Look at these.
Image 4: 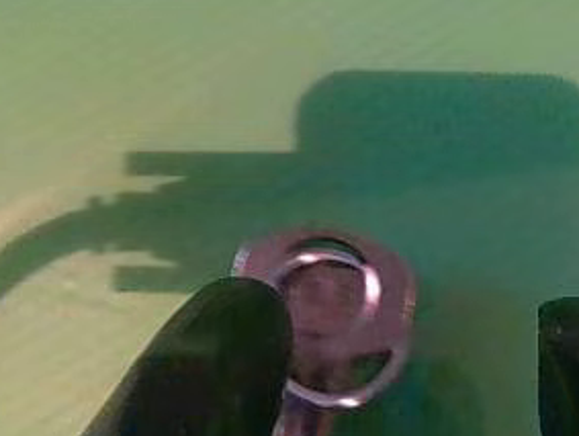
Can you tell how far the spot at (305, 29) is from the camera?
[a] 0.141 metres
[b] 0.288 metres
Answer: [a] 0.141 metres
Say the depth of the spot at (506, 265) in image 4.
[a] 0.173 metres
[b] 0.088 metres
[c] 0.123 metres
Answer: [c] 0.123 metres
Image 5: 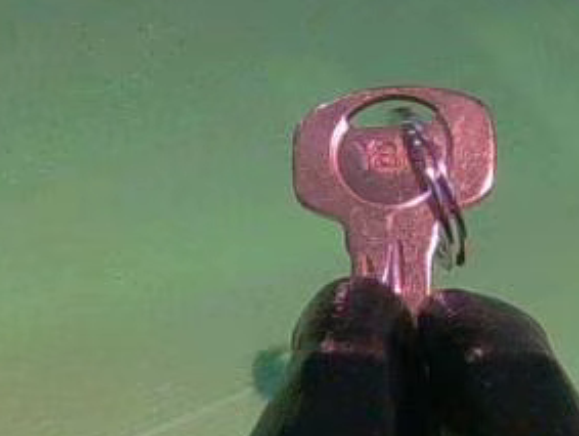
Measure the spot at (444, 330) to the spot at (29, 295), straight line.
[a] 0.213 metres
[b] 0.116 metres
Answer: [a] 0.213 metres
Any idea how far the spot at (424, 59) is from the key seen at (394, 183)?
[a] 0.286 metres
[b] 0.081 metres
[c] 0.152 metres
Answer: [a] 0.286 metres
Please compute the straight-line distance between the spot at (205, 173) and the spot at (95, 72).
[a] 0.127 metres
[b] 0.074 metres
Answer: [b] 0.074 metres
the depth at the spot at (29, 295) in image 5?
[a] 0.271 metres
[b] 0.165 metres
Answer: [a] 0.271 metres
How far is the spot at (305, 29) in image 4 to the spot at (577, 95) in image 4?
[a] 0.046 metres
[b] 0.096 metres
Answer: [a] 0.046 metres
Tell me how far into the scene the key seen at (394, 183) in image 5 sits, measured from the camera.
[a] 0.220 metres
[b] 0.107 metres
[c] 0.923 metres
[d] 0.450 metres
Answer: [b] 0.107 metres
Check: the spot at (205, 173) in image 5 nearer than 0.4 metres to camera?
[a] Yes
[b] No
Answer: [a] Yes
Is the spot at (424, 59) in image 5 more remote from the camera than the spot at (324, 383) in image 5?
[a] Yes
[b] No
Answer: [a] Yes
